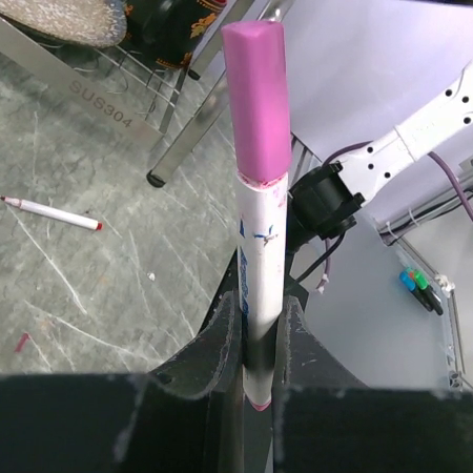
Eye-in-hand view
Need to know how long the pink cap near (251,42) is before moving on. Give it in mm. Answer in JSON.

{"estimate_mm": 30}

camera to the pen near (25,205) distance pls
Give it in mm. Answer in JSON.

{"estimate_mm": 361}

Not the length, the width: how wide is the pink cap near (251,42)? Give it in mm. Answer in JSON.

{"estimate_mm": 11}

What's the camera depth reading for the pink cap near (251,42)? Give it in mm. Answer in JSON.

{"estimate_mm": 73}

